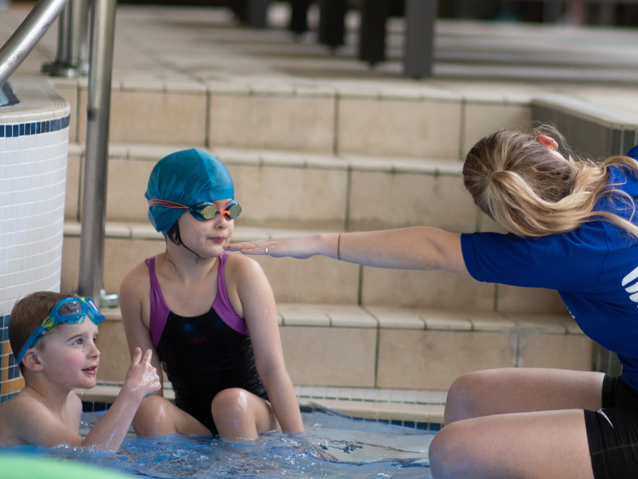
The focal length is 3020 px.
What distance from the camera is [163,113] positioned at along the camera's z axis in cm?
987

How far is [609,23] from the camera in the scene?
72.7 ft

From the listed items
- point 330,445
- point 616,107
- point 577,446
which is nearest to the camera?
point 577,446

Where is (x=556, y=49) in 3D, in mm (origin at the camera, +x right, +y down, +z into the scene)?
(1254, -1006, 15936)

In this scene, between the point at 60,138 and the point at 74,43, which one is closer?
the point at 60,138

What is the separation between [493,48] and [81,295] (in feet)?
24.4

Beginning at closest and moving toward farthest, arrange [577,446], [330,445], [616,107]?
[577,446] → [330,445] → [616,107]

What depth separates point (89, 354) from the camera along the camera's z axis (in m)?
7.09

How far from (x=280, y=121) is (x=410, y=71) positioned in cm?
129

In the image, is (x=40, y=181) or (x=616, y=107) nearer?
(x=40, y=181)

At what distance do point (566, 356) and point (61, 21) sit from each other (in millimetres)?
2401

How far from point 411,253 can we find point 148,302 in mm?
1296

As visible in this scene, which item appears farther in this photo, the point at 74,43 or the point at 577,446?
the point at 74,43

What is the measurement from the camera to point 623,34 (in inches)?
791

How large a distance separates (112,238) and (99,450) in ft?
5.74

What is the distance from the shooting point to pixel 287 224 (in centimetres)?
933

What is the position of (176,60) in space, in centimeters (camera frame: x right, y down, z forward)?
(-57, -71, 1205)

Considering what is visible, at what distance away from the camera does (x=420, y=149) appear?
10.0 metres

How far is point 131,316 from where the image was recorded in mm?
7339

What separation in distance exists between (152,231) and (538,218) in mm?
2926

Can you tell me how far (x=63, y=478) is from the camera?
3835 mm

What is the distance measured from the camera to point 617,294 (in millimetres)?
6240

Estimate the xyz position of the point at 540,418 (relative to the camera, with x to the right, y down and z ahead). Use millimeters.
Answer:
(481, 389, 6541)
